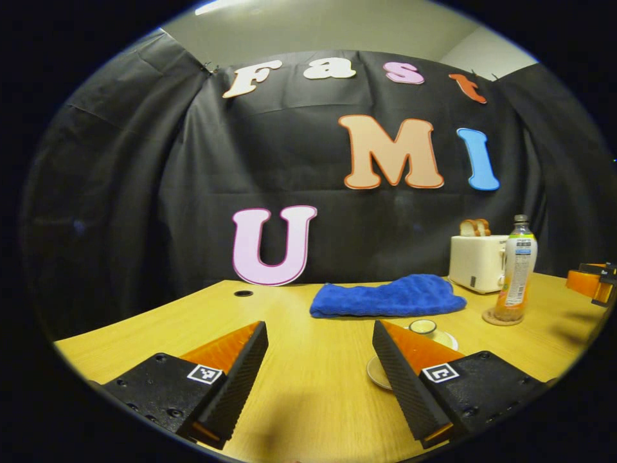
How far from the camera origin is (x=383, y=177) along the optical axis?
68.4 centimetres

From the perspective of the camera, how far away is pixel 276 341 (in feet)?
0.927

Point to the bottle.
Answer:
(516, 270)

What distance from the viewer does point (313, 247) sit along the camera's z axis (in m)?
0.732

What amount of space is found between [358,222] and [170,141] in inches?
32.08

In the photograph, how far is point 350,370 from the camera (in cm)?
19.7

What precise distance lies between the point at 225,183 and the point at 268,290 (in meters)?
0.469

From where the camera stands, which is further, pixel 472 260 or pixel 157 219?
pixel 157 219

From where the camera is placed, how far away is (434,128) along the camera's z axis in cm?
63.1

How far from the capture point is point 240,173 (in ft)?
2.390

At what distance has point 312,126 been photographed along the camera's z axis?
72.4 cm

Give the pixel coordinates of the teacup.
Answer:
[423, 328]

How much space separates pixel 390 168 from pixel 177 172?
0.788 metres

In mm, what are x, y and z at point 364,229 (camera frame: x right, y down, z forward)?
(197, -7, 703)

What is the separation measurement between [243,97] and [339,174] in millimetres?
641

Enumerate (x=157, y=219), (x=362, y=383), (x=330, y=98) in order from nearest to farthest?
1. (x=362, y=383)
2. (x=157, y=219)
3. (x=330, y=98)

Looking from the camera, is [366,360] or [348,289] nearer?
[366,360]

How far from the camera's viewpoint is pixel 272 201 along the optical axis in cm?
73.7

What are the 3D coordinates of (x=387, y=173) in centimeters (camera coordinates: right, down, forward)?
(28.0, -23.7, 67.5)
